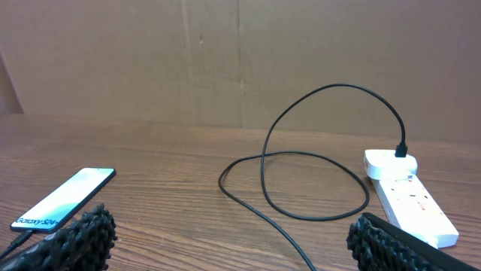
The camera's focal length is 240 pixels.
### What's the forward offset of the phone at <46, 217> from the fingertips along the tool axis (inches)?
8.1 in from the fingertips.

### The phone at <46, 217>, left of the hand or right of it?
Left.

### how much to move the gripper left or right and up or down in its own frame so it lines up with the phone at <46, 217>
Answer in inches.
Move the gripper 11.5 in to the left and 7.7 in down.

